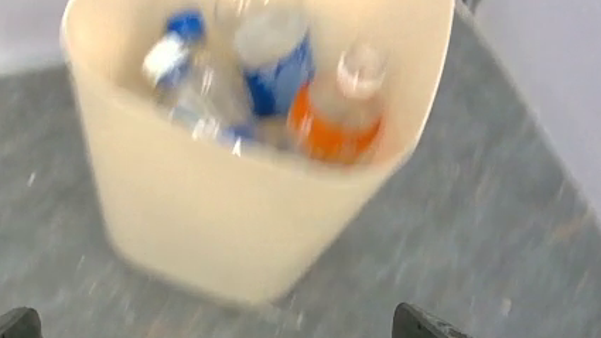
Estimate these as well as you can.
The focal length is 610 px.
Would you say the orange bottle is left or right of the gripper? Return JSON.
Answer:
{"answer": "right"}
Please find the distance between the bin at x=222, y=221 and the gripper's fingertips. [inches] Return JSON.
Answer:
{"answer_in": 9.6}
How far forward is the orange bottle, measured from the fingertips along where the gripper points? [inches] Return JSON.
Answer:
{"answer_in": 9.8}
